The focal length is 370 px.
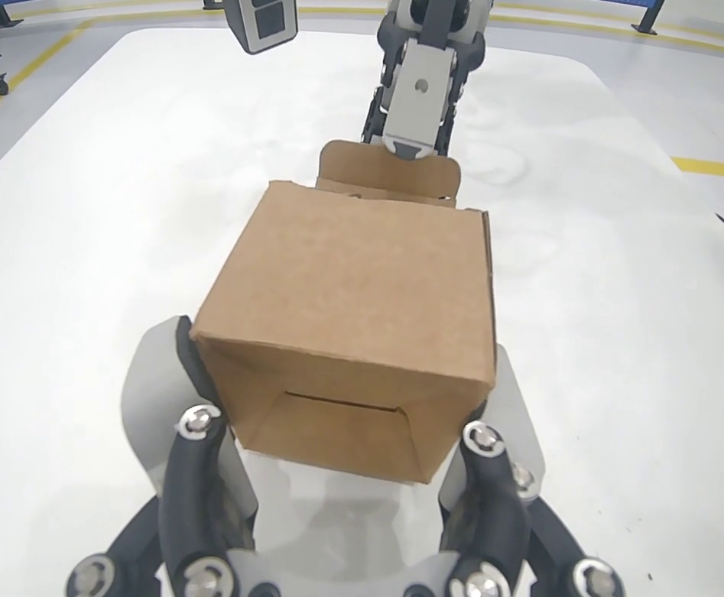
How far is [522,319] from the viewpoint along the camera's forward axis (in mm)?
215

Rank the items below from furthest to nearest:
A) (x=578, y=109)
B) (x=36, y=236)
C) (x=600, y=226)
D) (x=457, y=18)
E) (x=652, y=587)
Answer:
(x=578, y=109) > (x=600, y=226) > (x=36, y=236) > (x=457, y=18) > (x=652, y=587)

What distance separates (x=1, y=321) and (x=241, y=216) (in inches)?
5.97

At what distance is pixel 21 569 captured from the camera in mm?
113

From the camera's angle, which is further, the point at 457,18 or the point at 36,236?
the point at 36,236

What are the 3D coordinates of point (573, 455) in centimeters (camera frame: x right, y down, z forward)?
(9.9, 7.3, 16.4)

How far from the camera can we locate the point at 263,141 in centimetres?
31.7

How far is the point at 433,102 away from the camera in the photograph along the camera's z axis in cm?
15.9

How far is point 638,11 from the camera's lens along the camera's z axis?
259.5 cm

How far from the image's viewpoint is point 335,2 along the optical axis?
2514 mm

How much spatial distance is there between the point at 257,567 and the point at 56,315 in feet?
0.68

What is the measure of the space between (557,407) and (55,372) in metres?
0.25

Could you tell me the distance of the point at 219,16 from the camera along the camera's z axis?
2399 mm

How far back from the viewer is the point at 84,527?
0.12 m

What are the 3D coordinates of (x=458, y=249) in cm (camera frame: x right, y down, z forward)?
(3.0, -1.5, 12.0)

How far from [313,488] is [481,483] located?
0.304 ft

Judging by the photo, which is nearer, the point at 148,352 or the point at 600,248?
the point at 148,352
